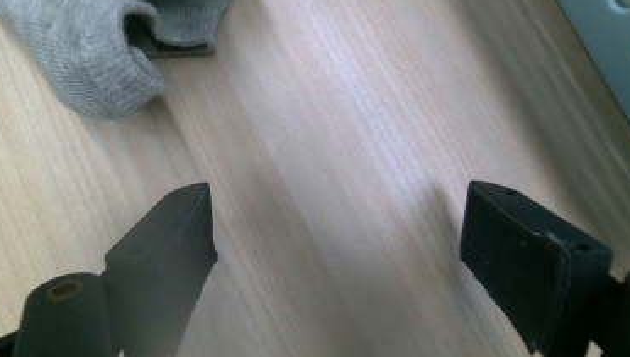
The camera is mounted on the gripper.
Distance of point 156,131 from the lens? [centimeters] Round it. 12
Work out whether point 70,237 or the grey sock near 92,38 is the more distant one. point 70,237
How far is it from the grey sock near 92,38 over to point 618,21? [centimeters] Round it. 14
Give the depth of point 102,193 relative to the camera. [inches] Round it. 5
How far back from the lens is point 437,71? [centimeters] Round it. 12
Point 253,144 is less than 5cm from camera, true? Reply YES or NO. NO
